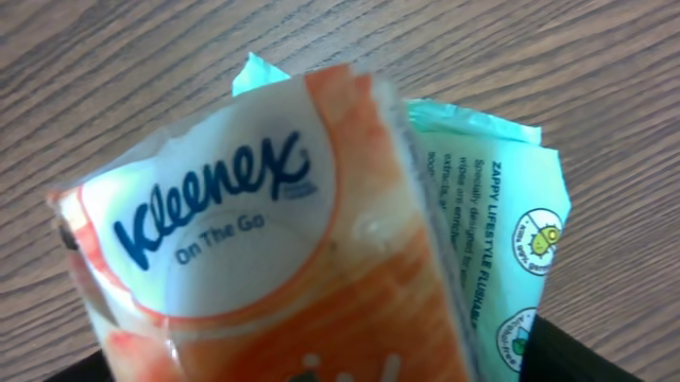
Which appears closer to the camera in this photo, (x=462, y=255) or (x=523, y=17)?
(x=462, y=255)

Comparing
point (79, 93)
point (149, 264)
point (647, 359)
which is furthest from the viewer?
point (647, 359)

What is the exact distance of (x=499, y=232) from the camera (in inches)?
2.60

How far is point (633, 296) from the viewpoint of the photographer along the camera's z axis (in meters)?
0.187

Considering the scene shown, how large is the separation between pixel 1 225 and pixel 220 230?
19.5cm

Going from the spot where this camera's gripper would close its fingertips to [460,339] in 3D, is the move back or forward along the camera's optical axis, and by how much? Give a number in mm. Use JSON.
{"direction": "back", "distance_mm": 37}

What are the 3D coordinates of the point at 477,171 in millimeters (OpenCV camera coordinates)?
(27, -4, 69)

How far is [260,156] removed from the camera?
0.056m

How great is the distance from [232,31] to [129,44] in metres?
0.051

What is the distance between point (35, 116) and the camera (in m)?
0.170

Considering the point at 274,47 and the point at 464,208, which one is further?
the point at 274,47

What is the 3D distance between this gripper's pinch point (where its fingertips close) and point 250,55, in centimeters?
13.4

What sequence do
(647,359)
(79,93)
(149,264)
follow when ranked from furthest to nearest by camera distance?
(647,359) > (79,93) > (149,264)

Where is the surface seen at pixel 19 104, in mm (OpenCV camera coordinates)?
(-160, -44, 170)

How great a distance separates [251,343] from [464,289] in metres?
0.041

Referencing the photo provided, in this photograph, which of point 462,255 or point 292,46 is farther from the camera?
point 292,46

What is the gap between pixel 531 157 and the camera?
0.219ft

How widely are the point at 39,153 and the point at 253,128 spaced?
180 mm

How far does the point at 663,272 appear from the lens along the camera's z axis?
18.6 centimetres

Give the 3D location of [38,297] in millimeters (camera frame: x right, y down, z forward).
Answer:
(-158, 55, 178)

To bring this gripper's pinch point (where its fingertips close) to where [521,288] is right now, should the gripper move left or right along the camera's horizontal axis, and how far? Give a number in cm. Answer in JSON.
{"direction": "right", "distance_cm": 3.5}

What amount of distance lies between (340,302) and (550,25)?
189mm

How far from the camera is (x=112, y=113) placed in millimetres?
171

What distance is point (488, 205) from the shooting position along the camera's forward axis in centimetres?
6.7

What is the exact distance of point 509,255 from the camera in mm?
65

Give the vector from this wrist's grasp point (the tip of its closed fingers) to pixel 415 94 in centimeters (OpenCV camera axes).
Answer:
(3.9, -8.3, 7.9)

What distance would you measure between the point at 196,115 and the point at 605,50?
211mm
